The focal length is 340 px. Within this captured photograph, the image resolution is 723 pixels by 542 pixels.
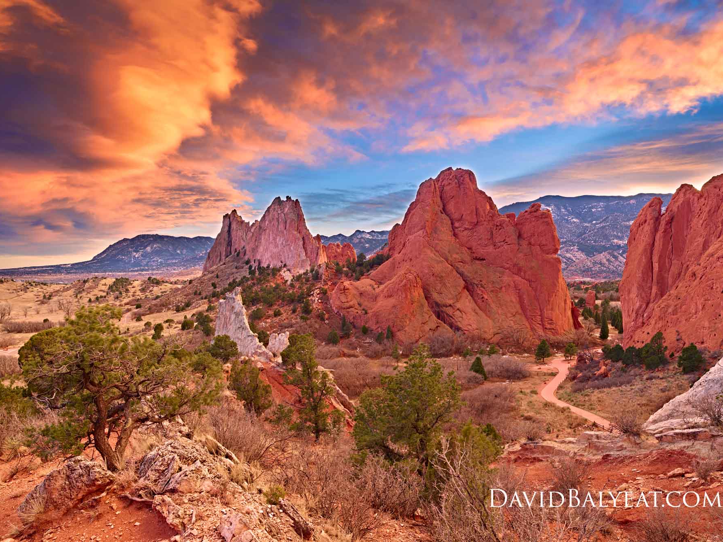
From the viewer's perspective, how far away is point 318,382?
1834cm

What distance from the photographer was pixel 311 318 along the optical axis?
51366 mm

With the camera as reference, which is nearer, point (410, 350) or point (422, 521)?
point (422, 521)

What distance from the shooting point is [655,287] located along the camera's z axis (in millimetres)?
37327

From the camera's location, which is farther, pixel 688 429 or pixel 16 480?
pixel 688 429

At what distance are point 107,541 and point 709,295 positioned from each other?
135ft

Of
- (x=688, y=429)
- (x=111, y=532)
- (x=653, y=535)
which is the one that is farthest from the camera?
(x=688, y=429)

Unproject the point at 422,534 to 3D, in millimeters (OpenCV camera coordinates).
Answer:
(1314, 5619, 7336)

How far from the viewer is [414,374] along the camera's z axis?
37.4ft

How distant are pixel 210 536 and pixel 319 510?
2721 millimetres

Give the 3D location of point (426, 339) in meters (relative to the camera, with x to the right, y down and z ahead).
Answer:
(9.29, 9.83, 49.31)

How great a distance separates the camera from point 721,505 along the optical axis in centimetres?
809

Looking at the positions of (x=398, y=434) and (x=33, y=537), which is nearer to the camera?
(x=33, y=537)

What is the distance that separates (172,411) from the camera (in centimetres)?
783

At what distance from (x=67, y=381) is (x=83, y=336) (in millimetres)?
1128

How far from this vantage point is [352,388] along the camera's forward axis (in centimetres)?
3025

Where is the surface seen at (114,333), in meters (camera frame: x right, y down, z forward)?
(-5.22, 1.33, 7.26)

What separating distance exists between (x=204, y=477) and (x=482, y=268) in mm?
57940

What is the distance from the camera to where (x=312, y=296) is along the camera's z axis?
5740 centimetres

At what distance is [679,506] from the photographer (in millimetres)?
8270

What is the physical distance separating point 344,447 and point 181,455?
8721mm

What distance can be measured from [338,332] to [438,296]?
53.9 ft

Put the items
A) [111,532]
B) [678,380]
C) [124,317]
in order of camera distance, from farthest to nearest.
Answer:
[124,317]
[678,380]
[111,532]
